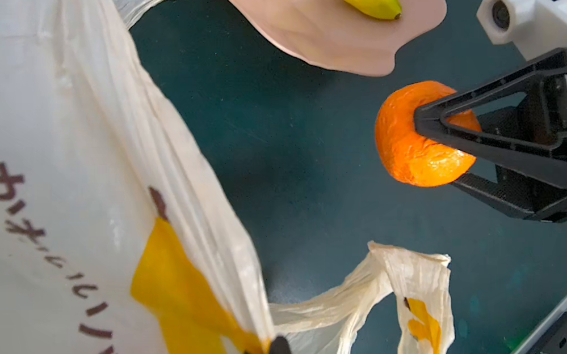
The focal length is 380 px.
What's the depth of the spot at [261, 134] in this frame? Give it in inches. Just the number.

12.3

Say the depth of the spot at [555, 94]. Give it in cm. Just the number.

20.0

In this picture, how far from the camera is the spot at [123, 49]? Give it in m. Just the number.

0.077

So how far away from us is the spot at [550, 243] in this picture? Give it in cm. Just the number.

49.2

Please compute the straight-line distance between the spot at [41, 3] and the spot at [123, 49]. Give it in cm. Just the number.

2.3

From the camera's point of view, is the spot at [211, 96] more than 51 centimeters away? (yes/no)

no

